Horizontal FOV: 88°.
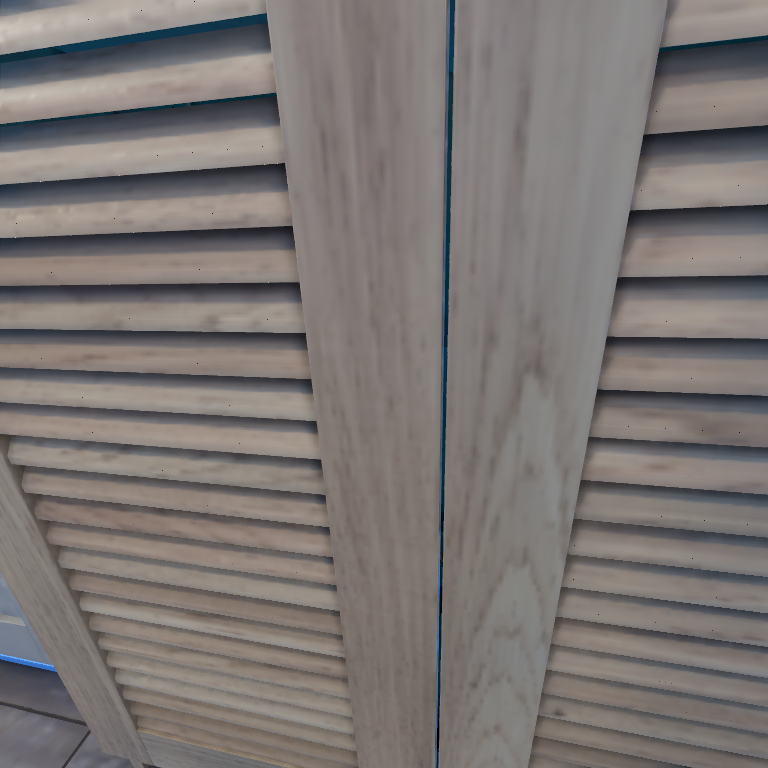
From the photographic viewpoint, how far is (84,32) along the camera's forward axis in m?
0.172

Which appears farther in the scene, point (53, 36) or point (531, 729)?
point (531, 729)

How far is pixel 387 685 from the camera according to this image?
1.005 feet

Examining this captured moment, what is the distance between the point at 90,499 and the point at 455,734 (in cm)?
33.5

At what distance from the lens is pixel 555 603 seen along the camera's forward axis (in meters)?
0.241

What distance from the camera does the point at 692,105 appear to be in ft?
0.469

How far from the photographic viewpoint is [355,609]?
27.9cm

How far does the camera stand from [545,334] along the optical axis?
18.1 cm

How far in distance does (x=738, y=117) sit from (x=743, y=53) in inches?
0.94

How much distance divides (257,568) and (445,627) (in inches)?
5.43

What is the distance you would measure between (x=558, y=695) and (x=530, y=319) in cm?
27.1

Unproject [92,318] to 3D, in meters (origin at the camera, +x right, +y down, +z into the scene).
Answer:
(-0.169, -0.038, 0.230)

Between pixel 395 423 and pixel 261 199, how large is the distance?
12.9 centimetres

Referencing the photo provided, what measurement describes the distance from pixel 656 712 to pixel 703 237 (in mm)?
302

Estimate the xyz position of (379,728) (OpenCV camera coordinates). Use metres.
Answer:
(-0.004, 0.288, 0.332)

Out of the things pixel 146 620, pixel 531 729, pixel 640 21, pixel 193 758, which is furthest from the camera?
pixel 193 758

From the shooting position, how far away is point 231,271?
20.2cm

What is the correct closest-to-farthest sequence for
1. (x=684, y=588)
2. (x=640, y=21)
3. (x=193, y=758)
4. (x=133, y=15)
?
1. (x=640, y=21)
2. (x=133, y=15)
3. (x=684, y=588)
4. (x=193, y=758)

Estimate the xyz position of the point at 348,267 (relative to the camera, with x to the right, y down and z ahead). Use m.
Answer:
(-0.017, -0.055, 0.186)

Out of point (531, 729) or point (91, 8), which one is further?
point (531, 729)

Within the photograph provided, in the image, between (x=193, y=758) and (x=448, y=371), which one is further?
(x=193, y=758)

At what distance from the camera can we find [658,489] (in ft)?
0.690

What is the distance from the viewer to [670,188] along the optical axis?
0.503 feet
